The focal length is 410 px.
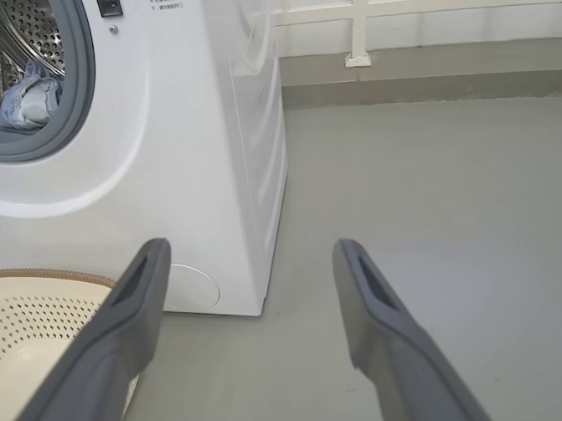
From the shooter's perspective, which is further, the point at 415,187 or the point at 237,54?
the point at 415,187

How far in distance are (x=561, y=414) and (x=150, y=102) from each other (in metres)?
0.55

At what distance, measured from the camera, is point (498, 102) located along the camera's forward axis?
1.08 meters

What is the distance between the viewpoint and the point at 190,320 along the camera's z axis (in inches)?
24.22

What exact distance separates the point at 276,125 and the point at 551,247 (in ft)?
1.55

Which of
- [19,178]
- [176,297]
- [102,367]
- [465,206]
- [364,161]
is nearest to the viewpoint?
[102,367]

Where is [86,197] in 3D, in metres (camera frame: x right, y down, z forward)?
(-0.240, -0.015, 0.486)

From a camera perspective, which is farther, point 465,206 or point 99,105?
point 465,206

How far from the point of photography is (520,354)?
54.1 cm

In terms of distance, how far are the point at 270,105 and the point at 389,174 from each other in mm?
342

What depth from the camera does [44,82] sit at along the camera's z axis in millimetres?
499

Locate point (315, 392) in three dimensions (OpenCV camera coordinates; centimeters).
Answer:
(4.1, 22.3, 51.9)

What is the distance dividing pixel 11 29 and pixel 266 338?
2.240 feet

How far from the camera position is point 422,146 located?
94.6cm

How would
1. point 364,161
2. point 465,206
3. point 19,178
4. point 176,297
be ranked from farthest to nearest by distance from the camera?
1. point 364,161
2. point 465,206
3. point 176,297
4. point 19,178

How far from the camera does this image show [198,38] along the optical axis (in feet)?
1.13

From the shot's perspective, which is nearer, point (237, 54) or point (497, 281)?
point (237, 54)

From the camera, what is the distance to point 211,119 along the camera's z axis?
0.39m

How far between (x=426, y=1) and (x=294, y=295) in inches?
34.78

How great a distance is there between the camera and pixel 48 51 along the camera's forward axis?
2.252 ft

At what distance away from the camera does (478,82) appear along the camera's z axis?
1.07m

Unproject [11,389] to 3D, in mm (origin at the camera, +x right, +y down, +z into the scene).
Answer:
(-379, 255, 551)

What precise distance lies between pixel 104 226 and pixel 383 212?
19.46 inches
